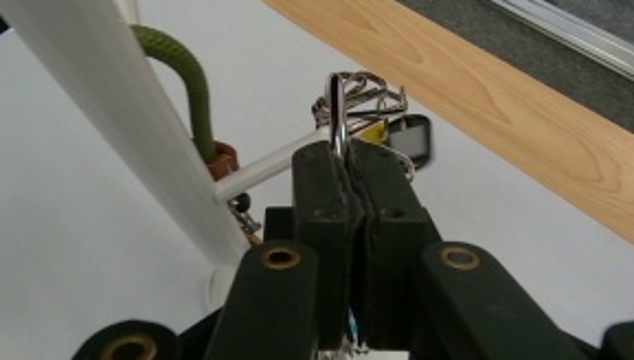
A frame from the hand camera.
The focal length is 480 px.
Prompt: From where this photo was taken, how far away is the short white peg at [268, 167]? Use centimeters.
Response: Looks like 15.7cm.

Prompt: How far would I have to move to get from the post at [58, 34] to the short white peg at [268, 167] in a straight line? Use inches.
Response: About 3.1in, straight-line.

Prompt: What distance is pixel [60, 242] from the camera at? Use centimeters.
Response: I'd say 31.8cm.

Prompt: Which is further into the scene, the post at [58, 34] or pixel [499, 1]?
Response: The farther one is pixel [499, 1].

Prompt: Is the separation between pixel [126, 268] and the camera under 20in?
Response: yes

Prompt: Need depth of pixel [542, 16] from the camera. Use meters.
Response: Its depth is about 1.231m.

